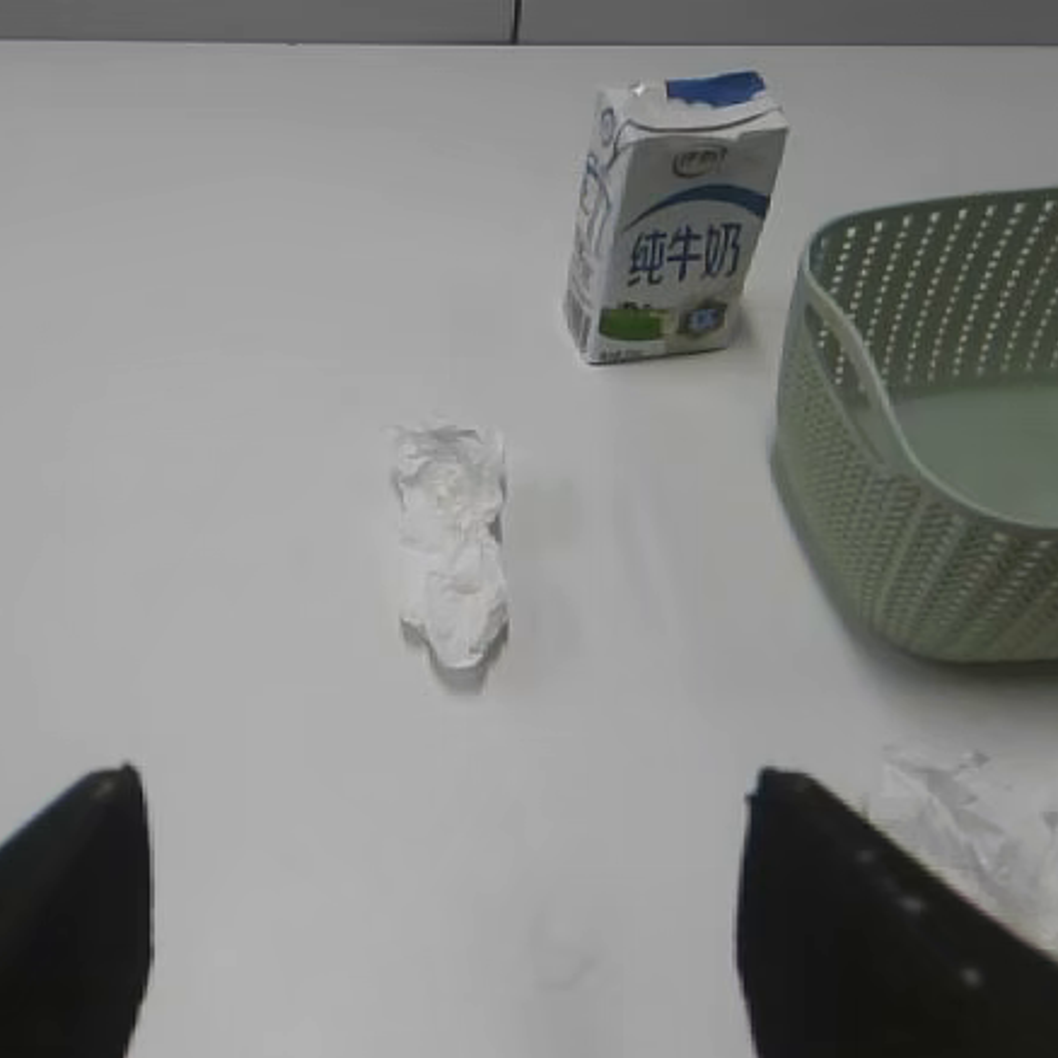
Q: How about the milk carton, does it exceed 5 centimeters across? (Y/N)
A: Y
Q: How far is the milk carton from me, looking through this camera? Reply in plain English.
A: I'd say 43.0 centimeters.
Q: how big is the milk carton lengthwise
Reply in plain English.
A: About 10.5 centimeters, I think.
